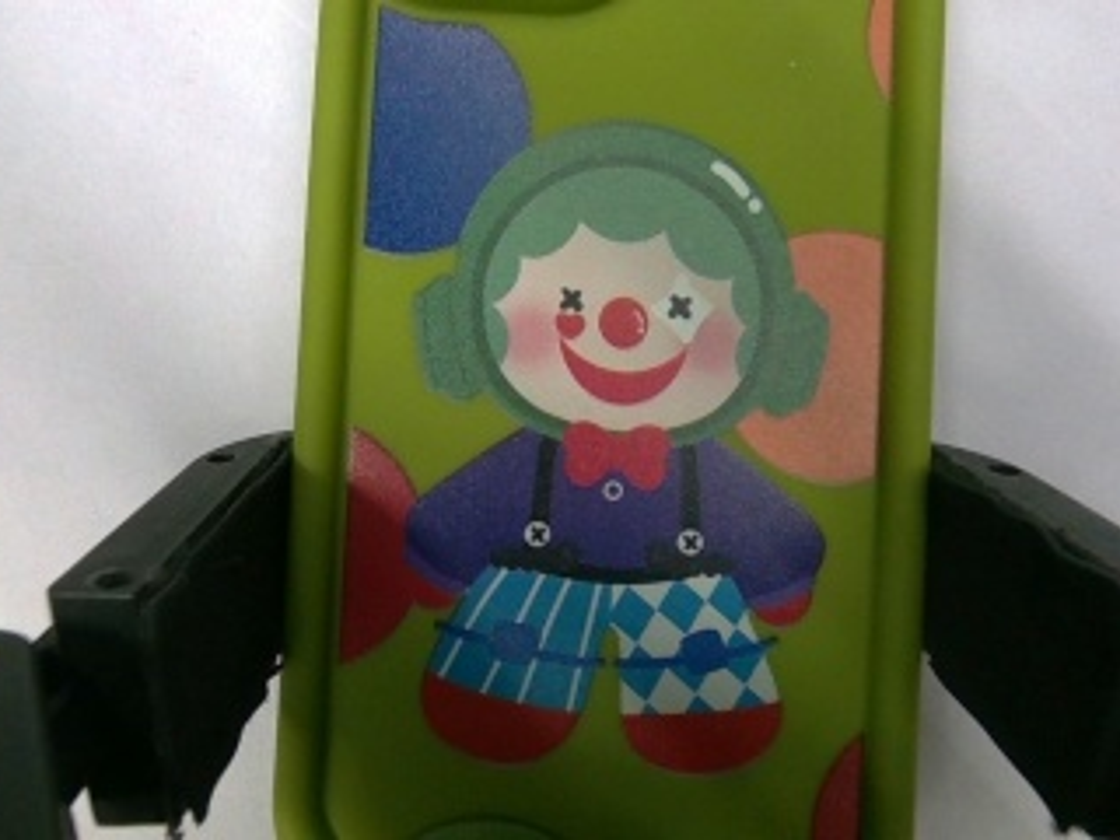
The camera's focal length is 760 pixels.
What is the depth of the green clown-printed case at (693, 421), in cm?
8.0
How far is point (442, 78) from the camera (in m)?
0.083
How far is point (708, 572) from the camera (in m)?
0.080
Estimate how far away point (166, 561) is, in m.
0.062
